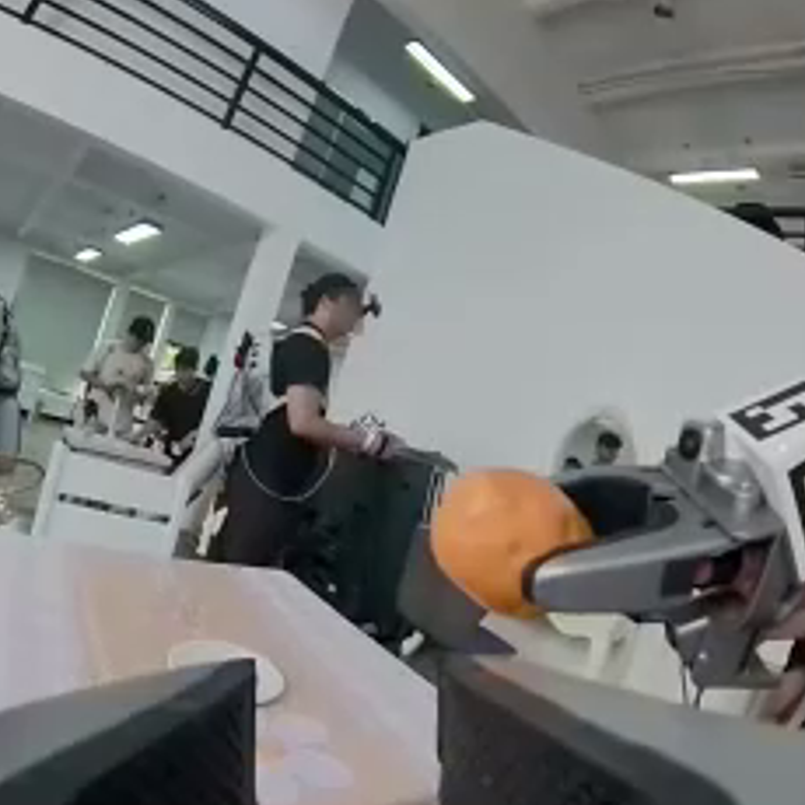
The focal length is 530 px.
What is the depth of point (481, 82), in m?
5.06
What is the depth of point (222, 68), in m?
3.39
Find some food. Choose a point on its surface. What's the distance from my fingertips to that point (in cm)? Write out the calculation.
Where the fingertips would meet: at (386, 645), depth ≈ 11.0 cm
Food: at (498, 523), depth ≈ 23.3 cm
Ahead = object depth - fingertip depth = 23.3 - 11.0 = 12.3 cm
Right of the fingertips ≈ 6.0 cm
Down from the fingertips ≈ 0.2 cm
Straight-line distance = √(ahead² + right² + down²) = √(12.3² + 6.0² + 0.2²) = 13.7 cm
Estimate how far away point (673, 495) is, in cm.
25.9
